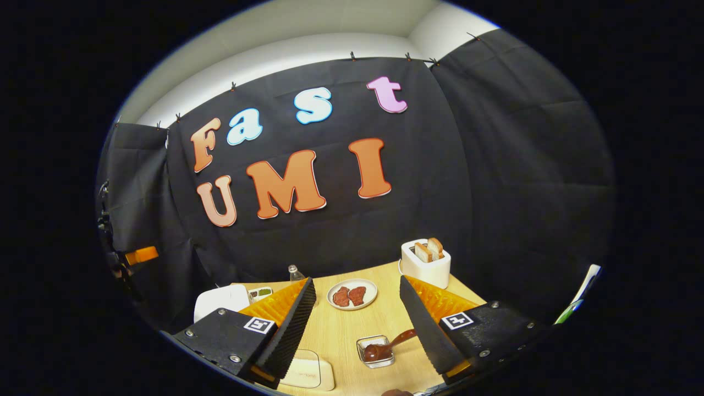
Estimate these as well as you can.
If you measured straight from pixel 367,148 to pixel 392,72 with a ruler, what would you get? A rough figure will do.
Around 587 millimetres.
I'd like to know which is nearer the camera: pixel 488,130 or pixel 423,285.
Pixel 423,285.
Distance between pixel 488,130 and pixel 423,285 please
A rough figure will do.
Around 902 millimetres.
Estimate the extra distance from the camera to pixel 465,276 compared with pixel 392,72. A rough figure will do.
Around 182 millimetres.
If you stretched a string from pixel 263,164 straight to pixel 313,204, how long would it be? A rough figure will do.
Around 332 millimetres.
